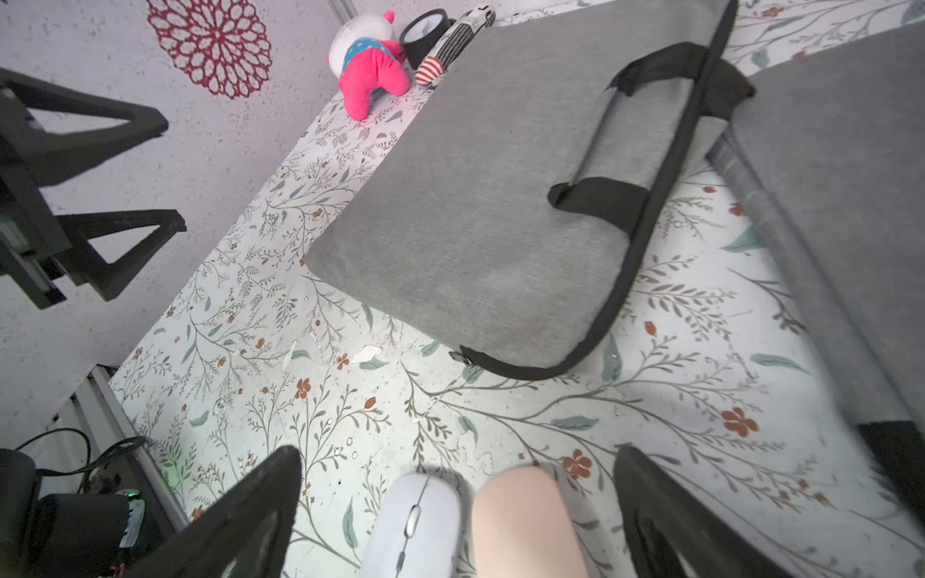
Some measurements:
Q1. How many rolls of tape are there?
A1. There is one roll of tape, near the back.

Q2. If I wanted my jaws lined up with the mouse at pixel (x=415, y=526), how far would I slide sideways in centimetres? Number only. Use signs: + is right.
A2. -2.6

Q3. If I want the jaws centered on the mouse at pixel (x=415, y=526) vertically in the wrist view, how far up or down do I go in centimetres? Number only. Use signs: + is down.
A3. 11.7

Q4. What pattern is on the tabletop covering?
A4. It has a pattern of leafy vines and small flowers on white.

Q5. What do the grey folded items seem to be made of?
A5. They seem to be made of fabric.

